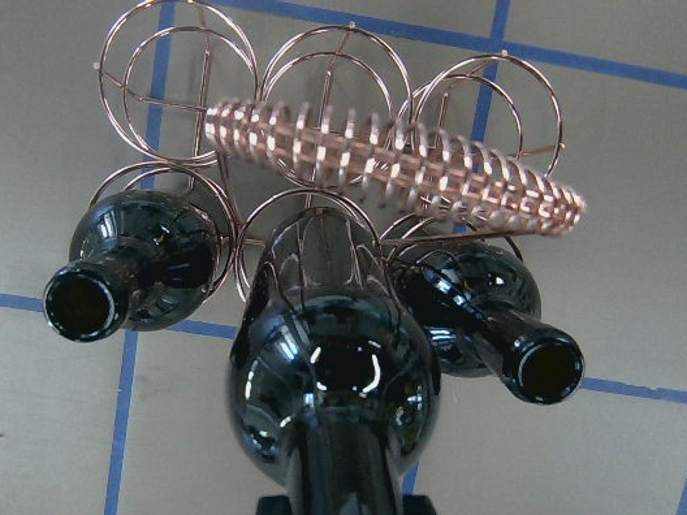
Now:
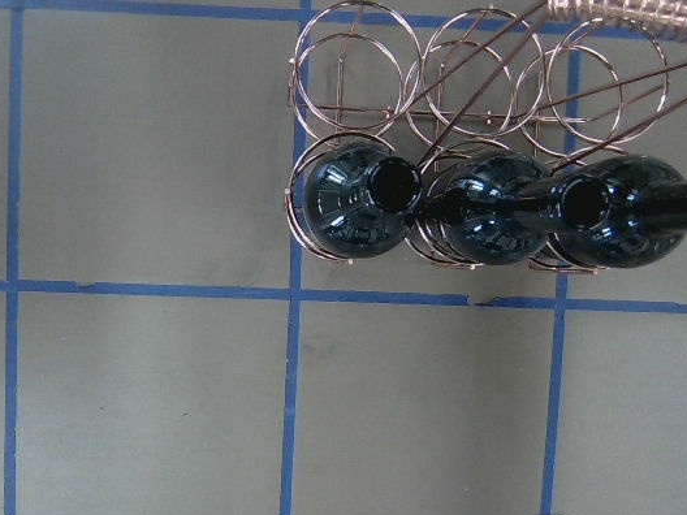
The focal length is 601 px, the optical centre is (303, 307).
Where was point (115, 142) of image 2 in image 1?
out of view
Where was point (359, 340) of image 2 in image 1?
[203, 376]
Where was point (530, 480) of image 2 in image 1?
out of view
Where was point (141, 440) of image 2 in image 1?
out of view
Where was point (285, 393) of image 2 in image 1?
[115, 425]
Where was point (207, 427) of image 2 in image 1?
[24, 451]
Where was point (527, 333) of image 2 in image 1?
hidden
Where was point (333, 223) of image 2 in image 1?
hidden
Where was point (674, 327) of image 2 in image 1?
hidden
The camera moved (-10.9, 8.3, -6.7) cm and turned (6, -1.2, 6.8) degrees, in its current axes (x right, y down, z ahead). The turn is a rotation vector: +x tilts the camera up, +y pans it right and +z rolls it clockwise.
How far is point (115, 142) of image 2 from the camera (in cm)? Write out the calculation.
Match in image 1: out of view, so can't triangulate
Depth by eye ≈ 51.4 cm
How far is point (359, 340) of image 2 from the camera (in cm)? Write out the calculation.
Match in image 1: (203, 376)
Lens distortion: small
Corrected for the turn = (203, 376) rotated by (-6, 1.2, -6.8) degrees = (227, 451)
Shift in x = 227 - 359 = -132 px
Pixels from centre = 227 - 303 = -76 px
Depth = (focal length * move right - pixels from centre * move ahead) / shift = (601 * (-10.9) - (-76) * (-6.7)) / (-132) = (-6550.9 - 509.2) / (-132) = -7060.1 / (-132) = 53.5 cm
